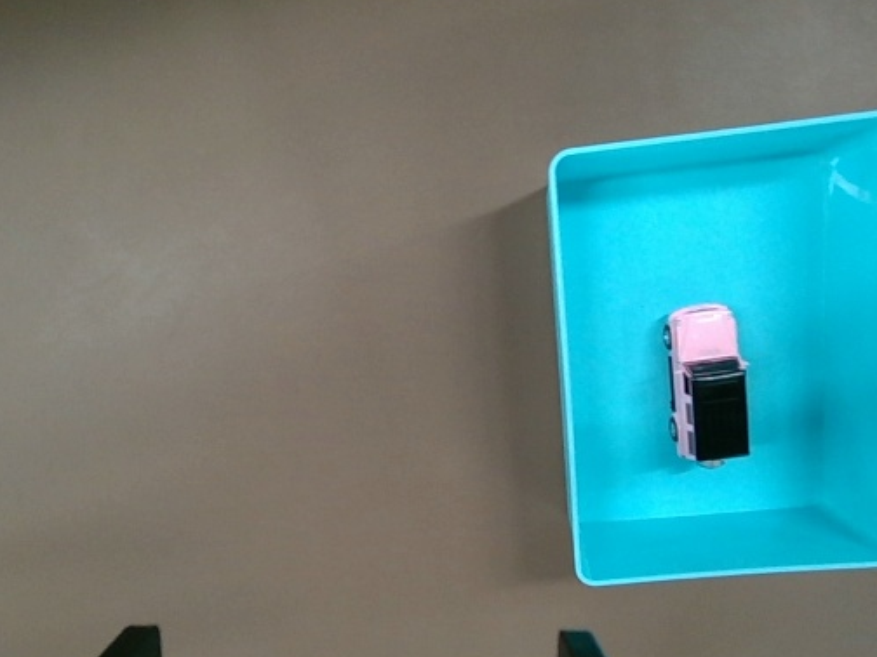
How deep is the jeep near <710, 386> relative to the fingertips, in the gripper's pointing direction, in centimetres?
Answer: For the fingertips to be even with the jeep near <710, 386>, the arm must advance 36.5 cm.
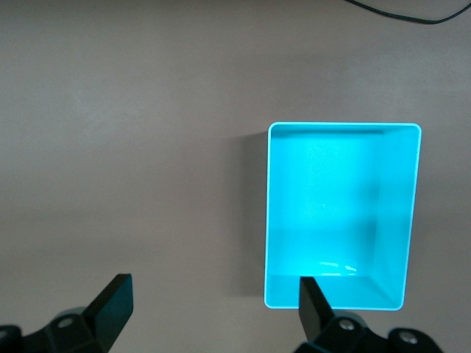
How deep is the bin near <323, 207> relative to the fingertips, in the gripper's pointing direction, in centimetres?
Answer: For the fingertips to be even with the bin near <323, 207>, the arm must advance 39.5 cm.
